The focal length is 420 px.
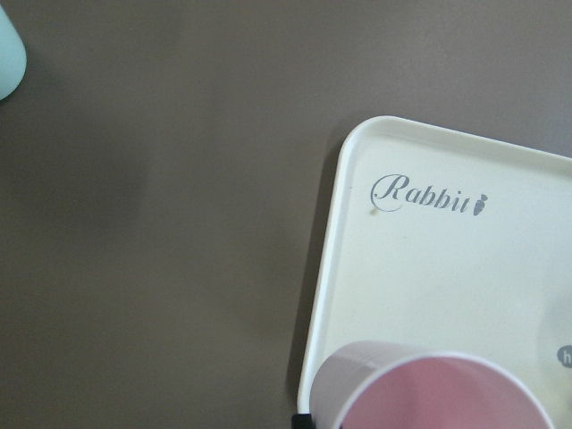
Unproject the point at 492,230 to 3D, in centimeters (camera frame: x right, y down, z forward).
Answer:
(15.0, 1.0, 30.2)

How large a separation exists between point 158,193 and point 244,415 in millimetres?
151

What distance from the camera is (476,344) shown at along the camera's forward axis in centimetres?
29.2

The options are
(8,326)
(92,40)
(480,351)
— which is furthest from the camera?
(480,351)

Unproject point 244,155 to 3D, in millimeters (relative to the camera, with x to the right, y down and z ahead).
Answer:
(-28, -41, 277)

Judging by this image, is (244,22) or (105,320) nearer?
(105,320)

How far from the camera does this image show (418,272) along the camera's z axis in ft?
0.950

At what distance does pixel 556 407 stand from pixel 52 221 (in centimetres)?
36.8

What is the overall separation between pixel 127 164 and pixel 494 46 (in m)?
0.282

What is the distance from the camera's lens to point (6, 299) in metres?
0.247

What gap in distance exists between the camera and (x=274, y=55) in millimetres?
286

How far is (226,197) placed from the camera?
0.273m

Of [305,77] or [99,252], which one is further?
[305,77]

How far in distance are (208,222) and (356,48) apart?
0.162 metres

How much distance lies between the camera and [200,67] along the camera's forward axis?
0.909ft

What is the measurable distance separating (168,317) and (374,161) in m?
0.172

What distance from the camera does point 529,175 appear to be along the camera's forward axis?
31.0 centimetres

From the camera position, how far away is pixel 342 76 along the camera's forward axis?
29.3cm

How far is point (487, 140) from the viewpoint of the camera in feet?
0.971

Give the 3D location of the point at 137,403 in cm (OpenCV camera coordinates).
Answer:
(-9.1, 11.4, 25.4)

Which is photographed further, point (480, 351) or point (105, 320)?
point (480, 351)

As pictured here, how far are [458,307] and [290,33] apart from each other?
8.85 inches

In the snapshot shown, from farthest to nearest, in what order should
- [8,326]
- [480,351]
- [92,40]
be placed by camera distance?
[480,351] → [92,40] → [8,326]
